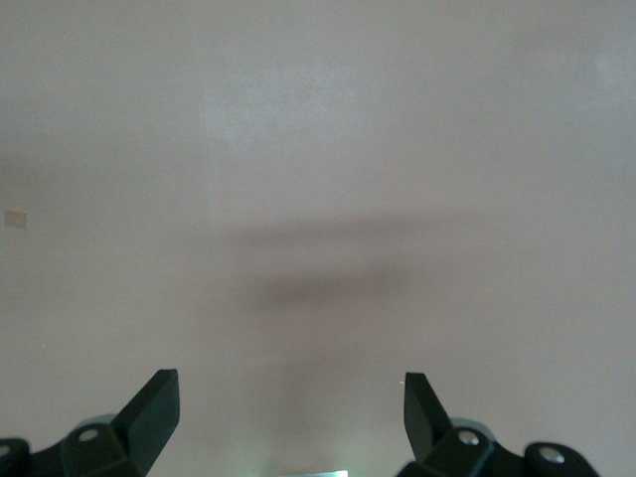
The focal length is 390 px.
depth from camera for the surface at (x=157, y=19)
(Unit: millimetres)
I'd say 494 millimetres.
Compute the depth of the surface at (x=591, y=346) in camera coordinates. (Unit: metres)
Around 0.626 metres.
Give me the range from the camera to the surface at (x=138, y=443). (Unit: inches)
The surface at (x=138, y=443) sits about 4.7 inches away.
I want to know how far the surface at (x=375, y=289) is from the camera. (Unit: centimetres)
Looks like 58.7 centimetres.
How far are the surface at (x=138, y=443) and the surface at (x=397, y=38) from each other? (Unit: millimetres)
Around 540 millimetres.
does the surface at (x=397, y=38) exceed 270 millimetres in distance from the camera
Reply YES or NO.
YES
